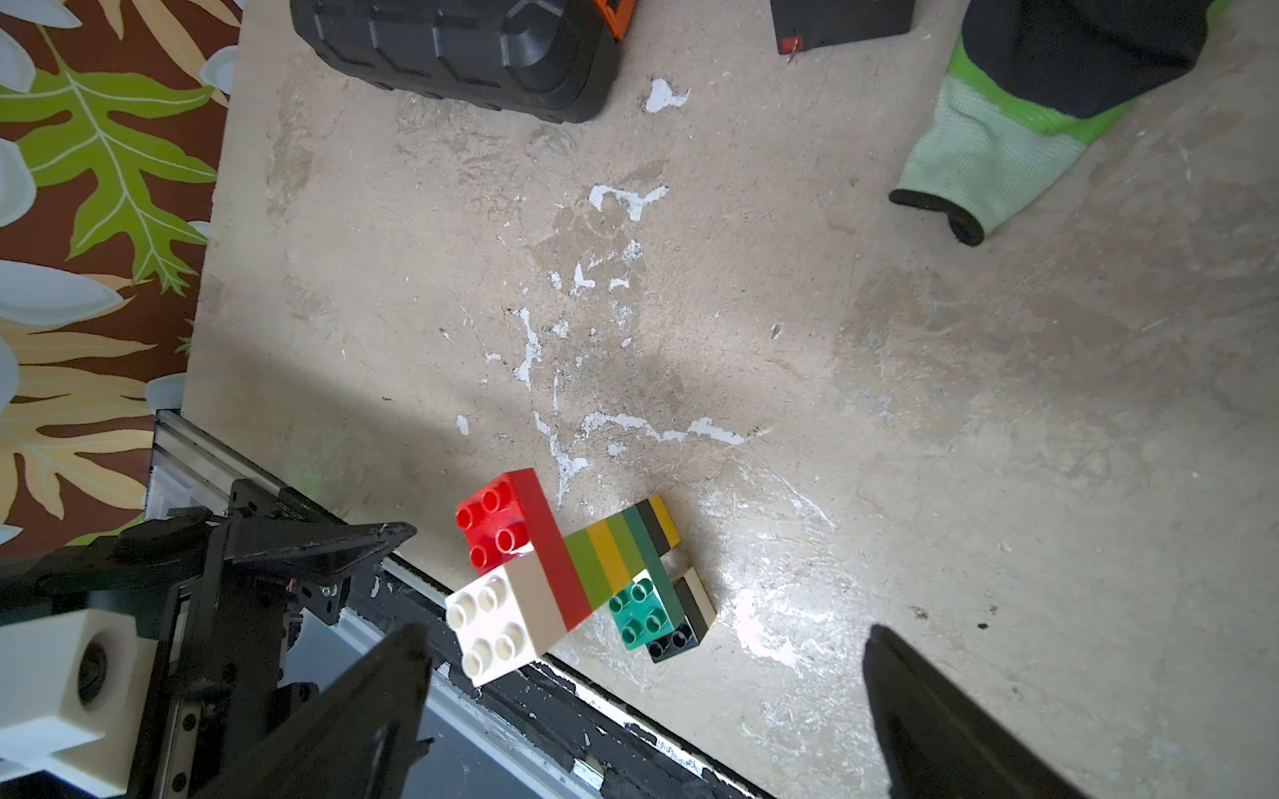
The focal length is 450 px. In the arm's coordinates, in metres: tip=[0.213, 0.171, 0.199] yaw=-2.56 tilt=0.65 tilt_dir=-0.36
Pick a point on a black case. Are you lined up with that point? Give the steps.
Black case: pixel (526, 56)
Where the gripper would land if lowered vertically: (770, 505)
Gap right in the picture ≈ -0.126 m
Gap up in the picture ≈ 0.244 m
Picture right, in the arm's axes = (cos(yaw), sin(yaw)) = (cos(-2.56), sin(-2.56)) = (-0.836, -0.549)
Picture up, in the arm's axes = (-sin(yaw), cos(yaw)) = (0.549, -0.836)
Move = gap right * picture right + gap up * picture up = -0.126 * (-0.836, -0.549) + 0.244 * (0.549, -0.836) = (0.239, -0.135) m
New position = tip + move = (0.213, 0.171) + (0.239, -0.135) = (0.452, 0.036) m
Distance to move = sqrt(0.239^2 + (-0.135)^2) = 0.274 m
Lined up (within 0.02 m)? 0.274 >= 0.02, so no
